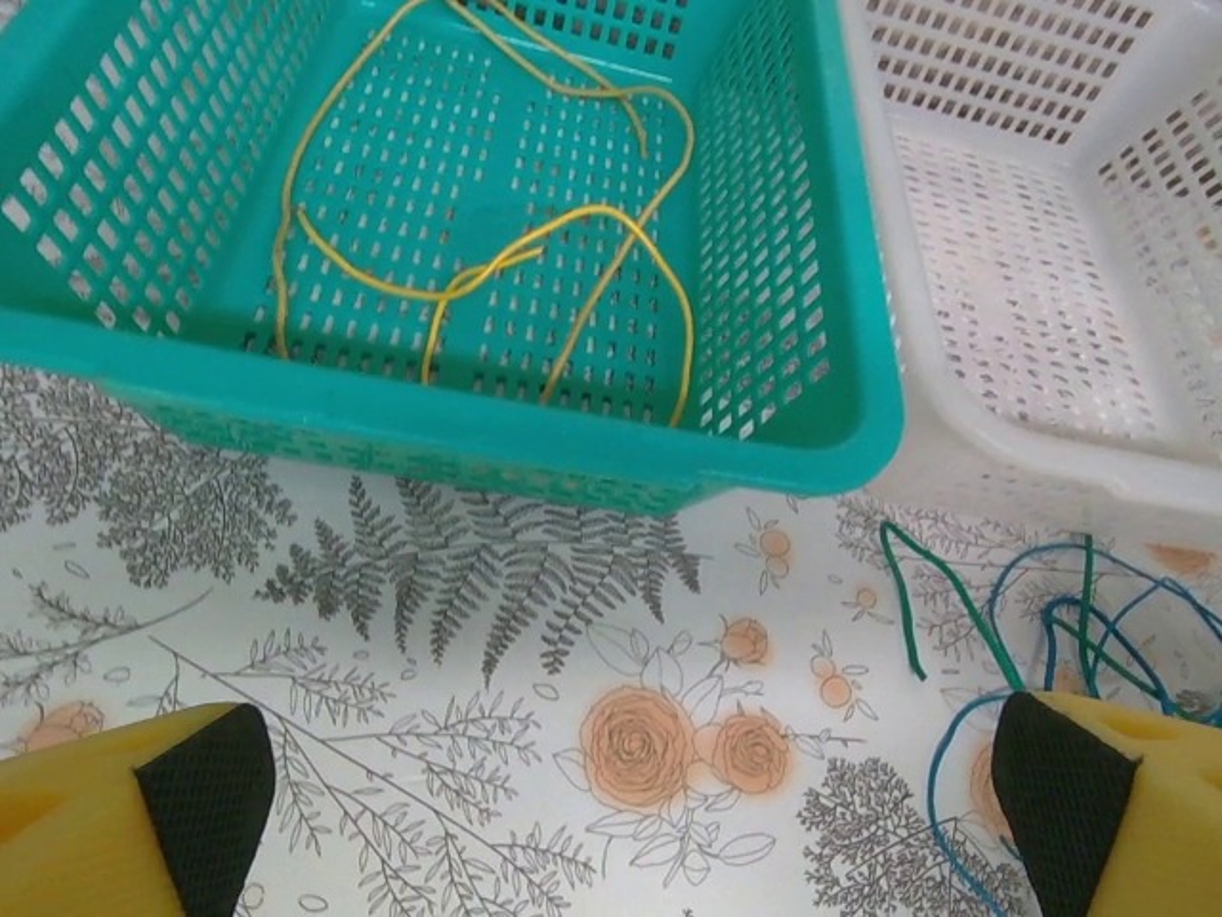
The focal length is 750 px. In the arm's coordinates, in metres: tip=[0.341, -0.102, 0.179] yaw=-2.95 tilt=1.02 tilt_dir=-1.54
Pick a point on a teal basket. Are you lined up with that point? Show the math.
Teal basket: at (478, 436)
Going straight down, the gripper lands at: (498, 841)
Error right in the image ≈ -0.022 m
Error up in the image ≈ 0.078 m
Image right, in the arm's axes = (cos(yaw), sin(yaw)) = (cos(-2.95), sin(-2.95)) = (-0.982, -0.190)
Image up, in the arm's axes = (-sin(yaw), cos(yaw)) = (0.190, -0.982)
Move = error right · image right + error up · image up = -0.022 · (-0.982, -0.190) + 0.078 · (0.190, -0.982) = (0.036, -0.072) m
New position = tip + move = (0.341, -0.102) + (0.036, -0.072) = (0.377, -0.174) m
Distance to move = √(0.036² + (-0.072)²) = 0.080 m
Lined up (within 0.02 m)? 0.080 ≥ 0.02, so no
